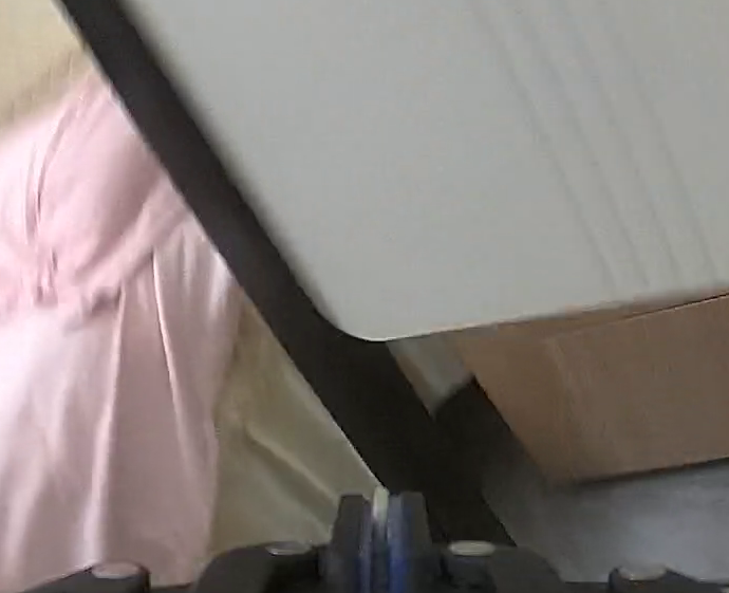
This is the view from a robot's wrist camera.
Measured in 3D, the distance from the spot at <235, 452> to the spot at <628, 203> is 50.9 centimetres.
Measured in 3D, the distance from the spot at <6, 92> to the spot at <222, 318> is 72.8 centimetres.
Measured in 3D, the distance from the spot at <89, 220> to the spot at <599, 339> is 49.6 centimetres.
The depth of the spot at <235, 452> is 67.8 centimetres.
